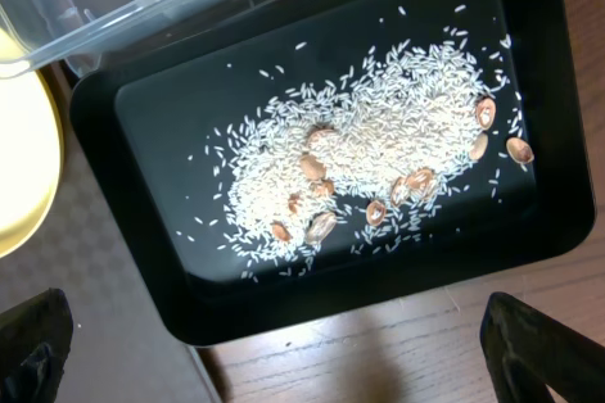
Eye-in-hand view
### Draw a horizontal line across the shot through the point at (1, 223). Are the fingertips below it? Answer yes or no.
Yes.

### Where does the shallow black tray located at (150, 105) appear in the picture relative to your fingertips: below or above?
In the picture, the shallow black tray located at (150, 105) is above the fingertips.

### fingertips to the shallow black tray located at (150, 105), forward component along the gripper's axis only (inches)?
It's 7.7 in.

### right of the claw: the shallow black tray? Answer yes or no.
No.

